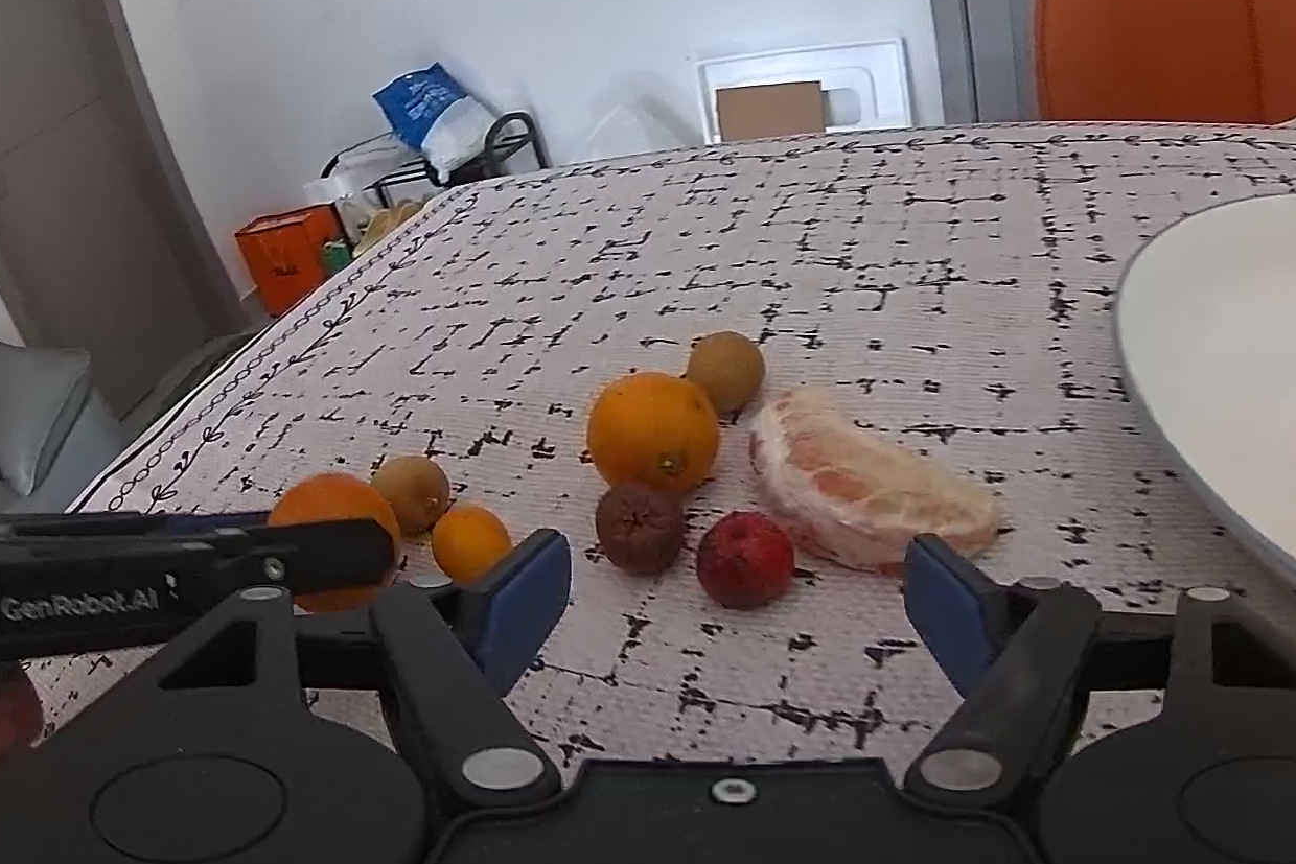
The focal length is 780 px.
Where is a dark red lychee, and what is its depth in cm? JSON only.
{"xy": [746, 559], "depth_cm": 19.2}
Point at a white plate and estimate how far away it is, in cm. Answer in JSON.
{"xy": [1267, 296], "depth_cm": 22.6}
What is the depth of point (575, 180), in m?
0.524
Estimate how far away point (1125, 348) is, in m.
0.187
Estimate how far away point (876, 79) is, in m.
1.608
